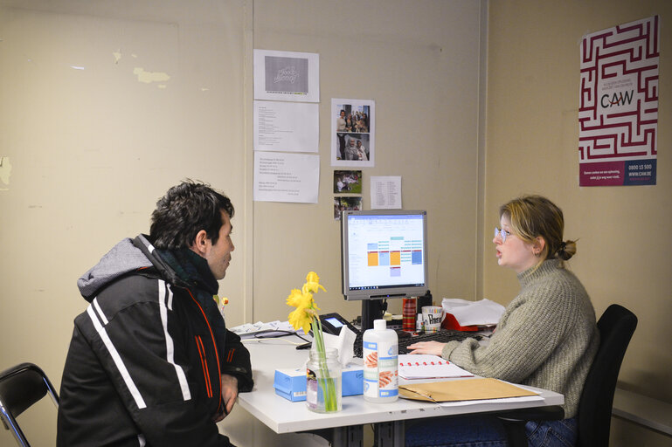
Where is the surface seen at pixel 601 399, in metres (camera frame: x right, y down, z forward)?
(0.79, 0.52, 1.93)

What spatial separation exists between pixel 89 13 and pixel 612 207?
2.53m

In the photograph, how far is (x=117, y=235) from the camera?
3092mm

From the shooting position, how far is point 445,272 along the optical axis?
12.1ft

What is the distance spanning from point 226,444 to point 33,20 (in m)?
2.22

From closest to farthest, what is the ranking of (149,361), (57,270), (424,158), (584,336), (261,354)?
(149,361), (584,336), (261,354), (57,270), (424,158)

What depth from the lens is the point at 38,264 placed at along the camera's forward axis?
9.78 ft

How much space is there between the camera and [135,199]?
3111 millimetres

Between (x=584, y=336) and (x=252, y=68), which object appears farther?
(x=252, y=68)

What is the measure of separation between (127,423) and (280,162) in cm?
190

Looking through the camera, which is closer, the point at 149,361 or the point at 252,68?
the point at 149,361

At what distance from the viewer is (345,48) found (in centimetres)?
343

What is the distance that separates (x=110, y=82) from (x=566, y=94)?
2.16 meters

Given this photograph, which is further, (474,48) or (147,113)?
(474,48)

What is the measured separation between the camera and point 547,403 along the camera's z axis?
182cm

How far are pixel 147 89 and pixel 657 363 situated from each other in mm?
2564

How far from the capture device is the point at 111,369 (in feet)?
5.23

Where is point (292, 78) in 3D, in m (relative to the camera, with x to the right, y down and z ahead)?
(-0.22, -0.75, 3.32)

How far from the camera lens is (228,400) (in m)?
1.83

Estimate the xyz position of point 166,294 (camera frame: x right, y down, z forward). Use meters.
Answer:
(-0.44, 0.18, 1.68)

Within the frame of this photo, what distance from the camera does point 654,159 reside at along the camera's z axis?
2615mm

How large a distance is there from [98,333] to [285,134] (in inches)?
73.9

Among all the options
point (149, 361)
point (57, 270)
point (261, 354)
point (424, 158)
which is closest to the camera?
point (149, 361)
